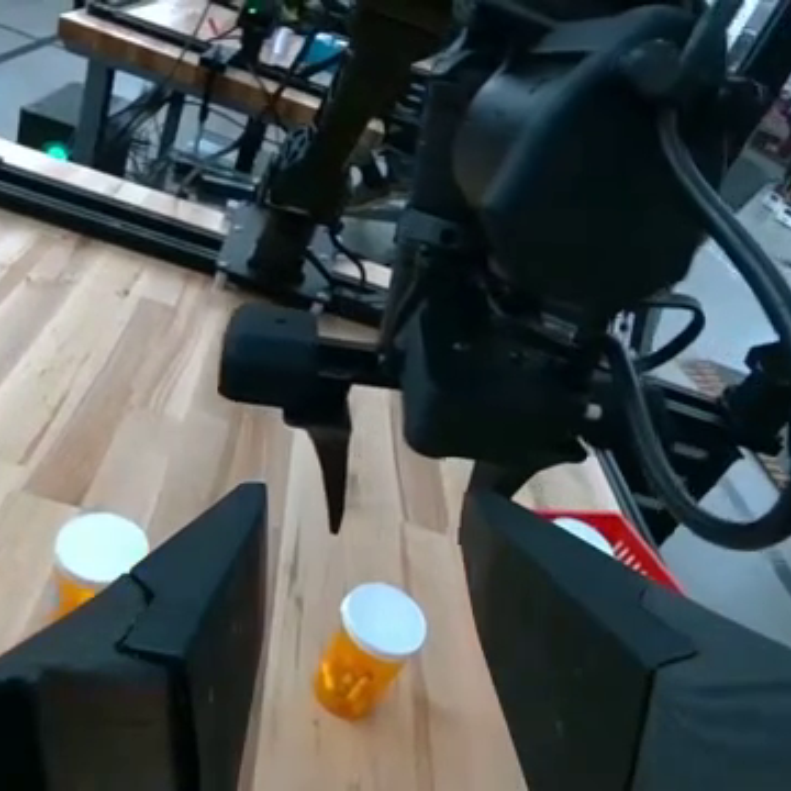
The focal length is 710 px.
From the end effector fingertips to the round white cap near (381, 614) it is 28.1 centimeters.
